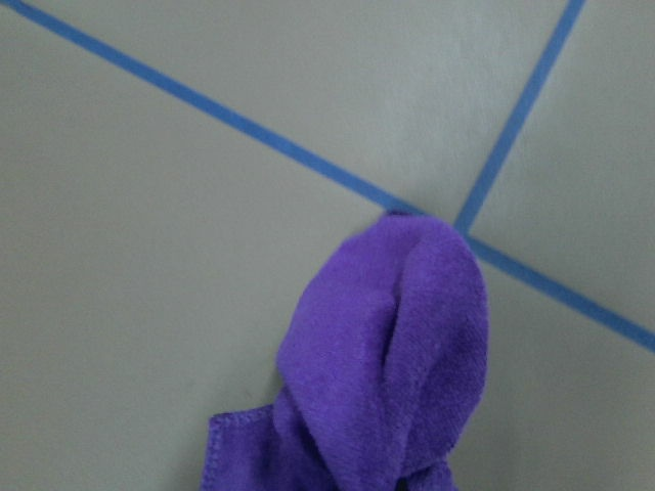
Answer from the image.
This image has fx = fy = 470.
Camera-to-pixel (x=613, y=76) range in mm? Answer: Approximately 306 millimetres.
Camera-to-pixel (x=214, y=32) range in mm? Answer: Approximately 321 millimetres.
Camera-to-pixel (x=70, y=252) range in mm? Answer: Approximately 290 millimetres.
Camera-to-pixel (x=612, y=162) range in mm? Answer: Approximately 293 millimetres.
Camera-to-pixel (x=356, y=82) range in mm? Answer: Approximately 310 millimetres.
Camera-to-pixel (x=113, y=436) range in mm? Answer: Approximately 266 millimetres.
